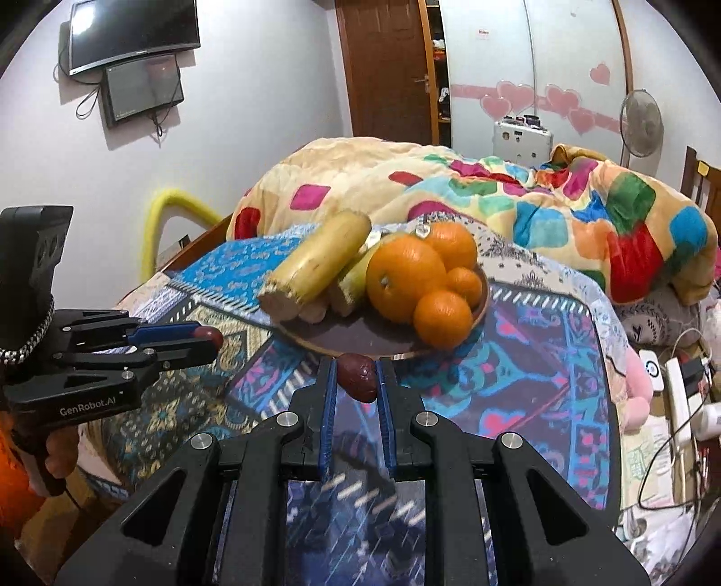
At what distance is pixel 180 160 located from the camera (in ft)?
3.490

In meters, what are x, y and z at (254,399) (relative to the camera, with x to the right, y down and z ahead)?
(-0.068, 0.071, 0.179)

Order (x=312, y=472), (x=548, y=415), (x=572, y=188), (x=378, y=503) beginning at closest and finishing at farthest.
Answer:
1. (x=312, y=472)
2. (x=378, y=503)
3. (x=548, y=415)
4. (x=572, y=188)

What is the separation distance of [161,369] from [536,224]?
1.910 feet

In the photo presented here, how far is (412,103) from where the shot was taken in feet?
6.616

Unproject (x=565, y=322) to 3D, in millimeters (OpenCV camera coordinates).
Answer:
(188, 20, 193)

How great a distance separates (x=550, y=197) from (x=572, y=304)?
43.3 centimetres

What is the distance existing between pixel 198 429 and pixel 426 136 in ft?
8.727

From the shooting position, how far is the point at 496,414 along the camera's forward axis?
0.148 m

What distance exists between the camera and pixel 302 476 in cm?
6.4

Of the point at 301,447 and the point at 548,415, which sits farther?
the point at 548,415

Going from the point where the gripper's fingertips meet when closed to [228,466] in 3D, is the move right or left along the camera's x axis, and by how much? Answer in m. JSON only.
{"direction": "left", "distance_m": 0.034}

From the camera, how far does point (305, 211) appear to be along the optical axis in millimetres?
589

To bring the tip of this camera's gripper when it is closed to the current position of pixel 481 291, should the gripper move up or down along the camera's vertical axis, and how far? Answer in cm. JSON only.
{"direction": "up", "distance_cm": 4.2}

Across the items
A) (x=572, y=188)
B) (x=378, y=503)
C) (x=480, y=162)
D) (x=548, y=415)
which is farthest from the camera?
(x=480, y=162)

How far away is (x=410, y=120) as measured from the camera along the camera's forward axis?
2124 millimetres

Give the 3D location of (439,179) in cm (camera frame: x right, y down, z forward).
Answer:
(19.4, -26.6, 55.8)

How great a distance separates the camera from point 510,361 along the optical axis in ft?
0.584

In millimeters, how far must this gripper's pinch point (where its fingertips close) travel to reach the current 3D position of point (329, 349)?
63

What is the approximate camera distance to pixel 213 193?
1313 mm

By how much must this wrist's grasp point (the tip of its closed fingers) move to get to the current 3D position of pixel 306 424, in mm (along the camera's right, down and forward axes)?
(-15, 1, -52)

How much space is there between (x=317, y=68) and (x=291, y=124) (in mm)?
730

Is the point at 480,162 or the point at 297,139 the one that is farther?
the point at 297,139

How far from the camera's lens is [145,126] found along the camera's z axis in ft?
2.672

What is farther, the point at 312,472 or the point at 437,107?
the point at 437,107

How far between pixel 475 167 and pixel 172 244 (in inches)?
53.50

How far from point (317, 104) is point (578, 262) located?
7.822 feet
